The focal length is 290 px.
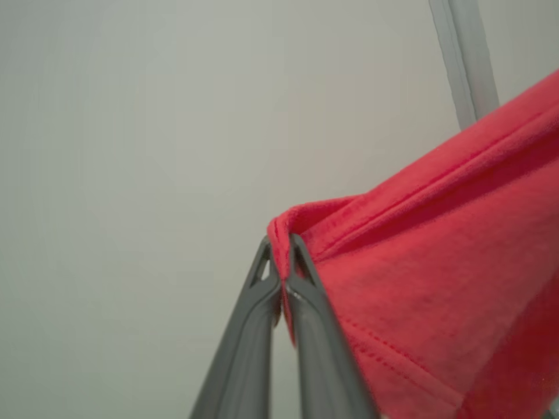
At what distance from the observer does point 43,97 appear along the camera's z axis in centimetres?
37.5

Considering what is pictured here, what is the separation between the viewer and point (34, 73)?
1.228 ft

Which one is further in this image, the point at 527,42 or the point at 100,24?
the point at 527,42

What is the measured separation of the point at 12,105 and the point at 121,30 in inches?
7.11

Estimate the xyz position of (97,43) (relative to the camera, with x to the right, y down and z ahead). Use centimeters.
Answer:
(-23.4, -21.3, 37.1)

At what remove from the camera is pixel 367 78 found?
39.7 centimetres

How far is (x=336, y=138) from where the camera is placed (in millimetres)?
402

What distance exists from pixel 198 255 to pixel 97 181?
0.550ft

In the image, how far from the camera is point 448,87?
423 millimetres

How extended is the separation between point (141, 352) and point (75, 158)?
11.68 inches

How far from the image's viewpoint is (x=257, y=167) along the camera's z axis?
1.318 feet

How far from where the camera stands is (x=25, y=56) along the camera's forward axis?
1.232ft

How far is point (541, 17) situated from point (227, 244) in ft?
1.901

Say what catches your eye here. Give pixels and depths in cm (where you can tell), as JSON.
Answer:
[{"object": "post", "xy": [466, 57], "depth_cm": 42.4}, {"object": "garment", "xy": [468, 267]}]

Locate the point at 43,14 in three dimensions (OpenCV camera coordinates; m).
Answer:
(-0.312, -0.259, 0.376)

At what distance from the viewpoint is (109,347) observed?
42.3 centimetres

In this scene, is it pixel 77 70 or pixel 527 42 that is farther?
pixel 527 42
